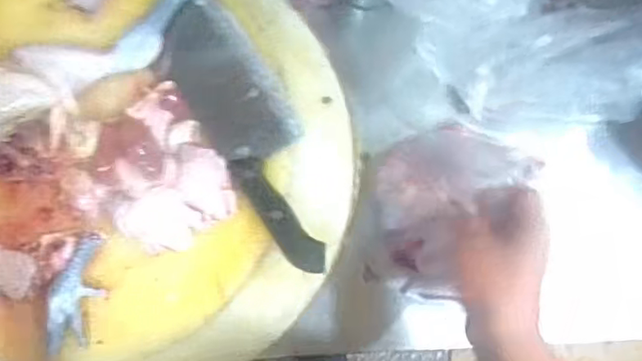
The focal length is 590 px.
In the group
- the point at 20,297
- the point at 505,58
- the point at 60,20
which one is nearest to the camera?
the point at 20,297

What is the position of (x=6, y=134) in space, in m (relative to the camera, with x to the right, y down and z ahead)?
(-0.281, -0.042, 0.488)

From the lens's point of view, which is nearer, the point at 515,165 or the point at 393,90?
the point at 515,165

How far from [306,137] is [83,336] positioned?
0.281 meters

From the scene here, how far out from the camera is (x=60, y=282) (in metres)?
0.484

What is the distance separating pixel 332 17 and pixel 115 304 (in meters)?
0.435

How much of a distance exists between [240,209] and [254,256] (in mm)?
46

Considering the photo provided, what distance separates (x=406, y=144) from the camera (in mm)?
662

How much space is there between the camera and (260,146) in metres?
0.537

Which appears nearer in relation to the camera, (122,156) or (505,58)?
(122,156)

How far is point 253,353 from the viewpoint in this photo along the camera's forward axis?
0.528 metres

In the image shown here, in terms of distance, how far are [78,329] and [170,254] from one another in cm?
11.0

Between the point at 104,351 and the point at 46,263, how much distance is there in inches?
3.83

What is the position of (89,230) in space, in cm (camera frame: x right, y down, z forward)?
(-21.3, 4.5, 50.8)

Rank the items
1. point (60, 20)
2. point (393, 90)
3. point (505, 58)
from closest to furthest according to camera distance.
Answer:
1. point (60, 20)
2. point (505, 58)
3. point (393, 90)

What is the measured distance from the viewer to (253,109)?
0.541 meters

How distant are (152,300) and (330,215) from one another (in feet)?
0.606

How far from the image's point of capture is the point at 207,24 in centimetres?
55.6

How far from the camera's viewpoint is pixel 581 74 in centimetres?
61.7

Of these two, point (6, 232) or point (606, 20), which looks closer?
point (6, 232)

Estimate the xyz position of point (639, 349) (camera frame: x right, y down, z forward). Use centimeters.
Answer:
(65.5, 36.3, 135.1)

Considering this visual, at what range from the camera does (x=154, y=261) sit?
516 millimetres

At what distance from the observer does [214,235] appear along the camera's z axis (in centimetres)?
51.9
